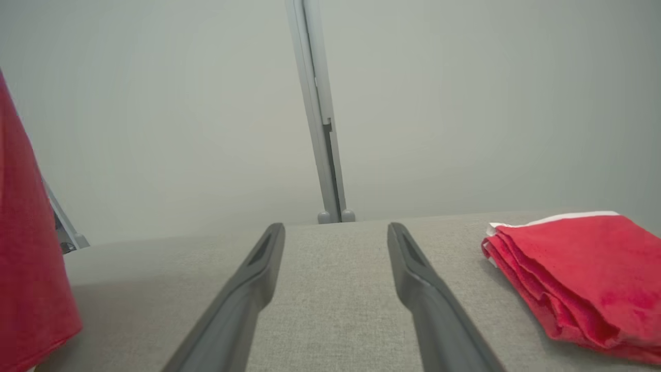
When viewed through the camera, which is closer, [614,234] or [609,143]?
[614,234]

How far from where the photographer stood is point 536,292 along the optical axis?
0.200 meters

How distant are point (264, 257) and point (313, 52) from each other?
628mm

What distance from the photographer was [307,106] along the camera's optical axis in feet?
2.097

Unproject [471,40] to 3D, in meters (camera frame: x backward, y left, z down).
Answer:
(-0.531, -0.303, -0.356)

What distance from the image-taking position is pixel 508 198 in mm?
669

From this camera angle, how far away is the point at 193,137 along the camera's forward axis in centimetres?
71.0

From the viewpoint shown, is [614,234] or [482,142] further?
[482,142]

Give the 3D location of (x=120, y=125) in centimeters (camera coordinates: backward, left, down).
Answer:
(-71.7, 60.3, -23.6)

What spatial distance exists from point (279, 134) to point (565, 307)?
0.645 m

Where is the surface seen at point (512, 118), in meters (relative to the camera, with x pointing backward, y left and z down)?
(-0.585, -0.426, -0.207)

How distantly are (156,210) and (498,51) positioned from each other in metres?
1.042

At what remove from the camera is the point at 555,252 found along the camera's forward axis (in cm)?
20.7

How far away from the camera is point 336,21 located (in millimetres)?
551

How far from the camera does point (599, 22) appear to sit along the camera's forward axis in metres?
0.480

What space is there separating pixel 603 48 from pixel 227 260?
0.842 m

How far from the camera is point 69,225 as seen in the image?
0.899m

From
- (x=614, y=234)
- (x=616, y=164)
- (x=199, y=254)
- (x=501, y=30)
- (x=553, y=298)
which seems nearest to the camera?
(x=553, y=298)

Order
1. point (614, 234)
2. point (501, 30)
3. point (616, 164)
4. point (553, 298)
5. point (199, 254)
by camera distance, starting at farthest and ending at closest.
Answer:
point (616, 164) → point (501, 30) → point (199, 254) → point (614, 234) → point (553, 298)

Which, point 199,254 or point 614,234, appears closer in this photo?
point 614,234

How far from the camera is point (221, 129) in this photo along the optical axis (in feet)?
2.268

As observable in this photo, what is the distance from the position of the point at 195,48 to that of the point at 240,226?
49.6 cm

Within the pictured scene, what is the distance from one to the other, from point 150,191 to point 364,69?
741 mm
